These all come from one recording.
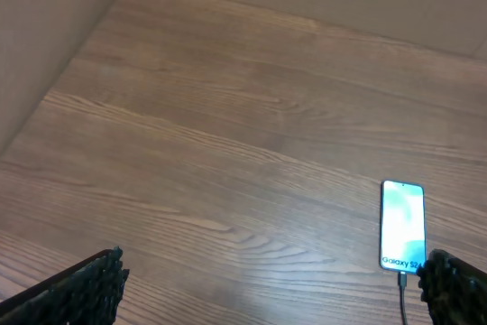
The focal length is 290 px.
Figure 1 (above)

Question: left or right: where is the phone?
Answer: right

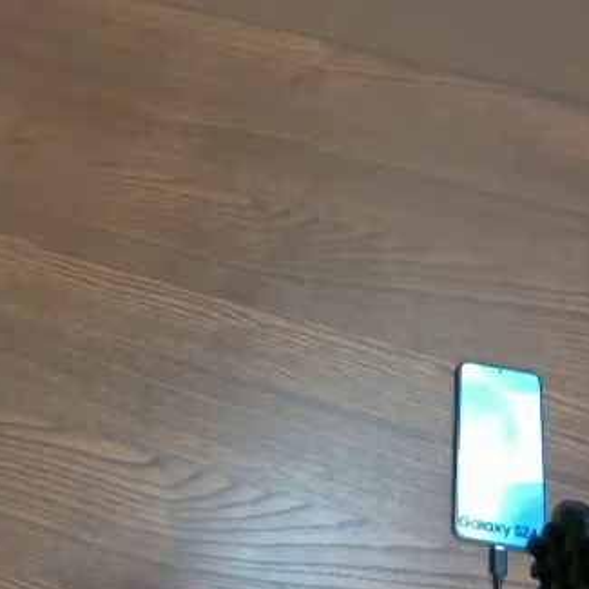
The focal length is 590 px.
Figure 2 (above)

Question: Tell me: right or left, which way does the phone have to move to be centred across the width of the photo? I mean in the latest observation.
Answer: left

